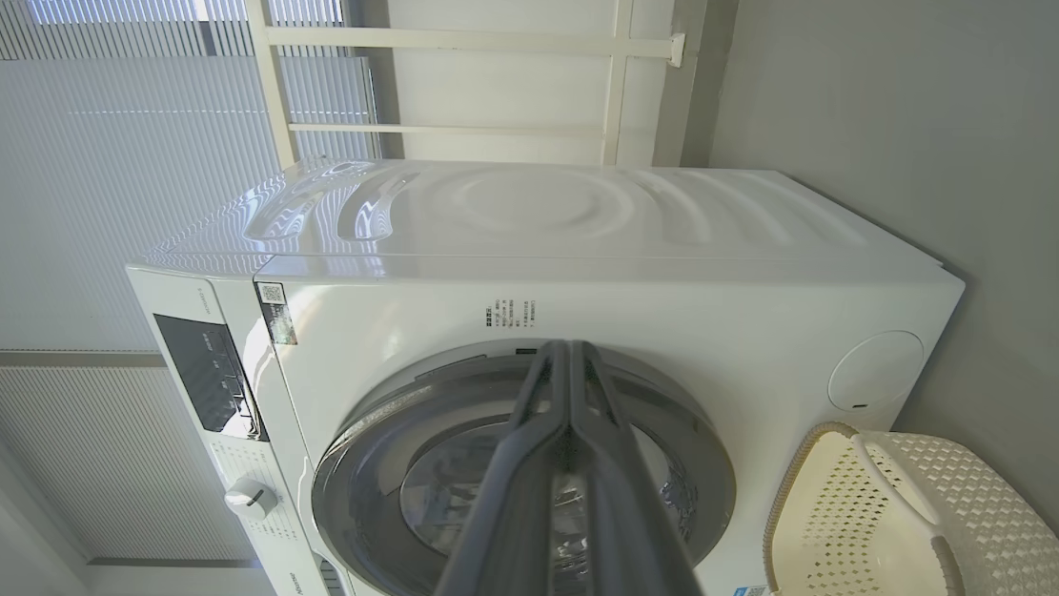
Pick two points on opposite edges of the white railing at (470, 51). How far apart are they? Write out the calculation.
True size: about 100.0 cm
Opposite edges: (254, 51), (682, 51)
Size in the image = 682 - 254 = 428 px
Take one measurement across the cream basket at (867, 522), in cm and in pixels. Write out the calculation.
True size: about 27.6 cm
Opposite edges: (768, 522), (1044, 522)
Size in the image = 1044 - 768 = 276 px
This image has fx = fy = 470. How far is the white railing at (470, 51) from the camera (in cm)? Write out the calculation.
Depth = focal length * true size / size in the image = 470 * 100.0 / 428 = 109.8 cm
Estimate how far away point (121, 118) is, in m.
1.20
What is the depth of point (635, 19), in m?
1.16
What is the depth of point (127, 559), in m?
2.05
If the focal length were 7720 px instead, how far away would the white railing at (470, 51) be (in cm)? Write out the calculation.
Depth = focal length * true size / size in the image = 7720 * 100.0 / 428 = 1803.7 cm
